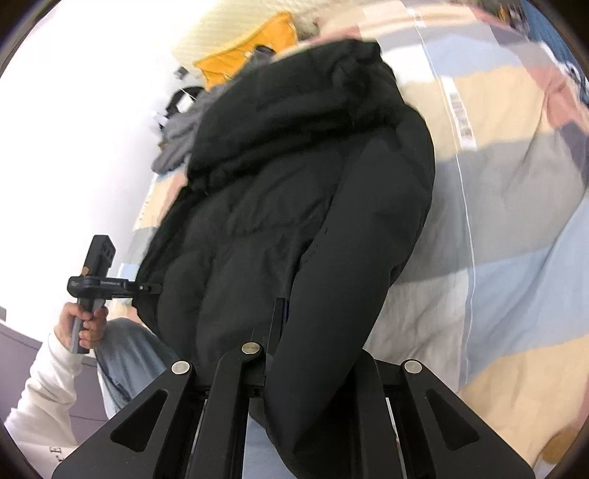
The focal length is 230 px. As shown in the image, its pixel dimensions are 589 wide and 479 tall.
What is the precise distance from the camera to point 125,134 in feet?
3.756

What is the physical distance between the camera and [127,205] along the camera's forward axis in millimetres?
1235

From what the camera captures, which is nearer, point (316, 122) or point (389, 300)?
point (389, 300)

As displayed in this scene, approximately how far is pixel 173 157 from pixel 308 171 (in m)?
0.785

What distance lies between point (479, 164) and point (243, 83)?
38.1 cm

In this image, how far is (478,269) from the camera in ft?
0.580

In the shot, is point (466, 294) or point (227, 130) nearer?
point (466, 294)

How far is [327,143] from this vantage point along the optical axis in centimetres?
30.3

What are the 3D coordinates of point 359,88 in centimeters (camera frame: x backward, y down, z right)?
(-24.1, -21.1, 8.9)

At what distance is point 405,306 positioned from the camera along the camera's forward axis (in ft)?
0.711

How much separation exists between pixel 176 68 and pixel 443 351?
76.10 inches

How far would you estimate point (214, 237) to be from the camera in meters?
0.332

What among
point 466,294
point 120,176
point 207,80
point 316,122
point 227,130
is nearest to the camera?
point 466,294

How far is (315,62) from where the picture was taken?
0.828ft

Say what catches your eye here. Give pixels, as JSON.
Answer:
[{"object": "yellow garment", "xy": [250, 48]}]

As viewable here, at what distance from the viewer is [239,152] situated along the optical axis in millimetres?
350

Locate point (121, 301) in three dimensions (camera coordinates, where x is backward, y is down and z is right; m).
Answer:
(-0.649, 0.213, -0.643)

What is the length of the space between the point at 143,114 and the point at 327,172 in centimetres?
177.0
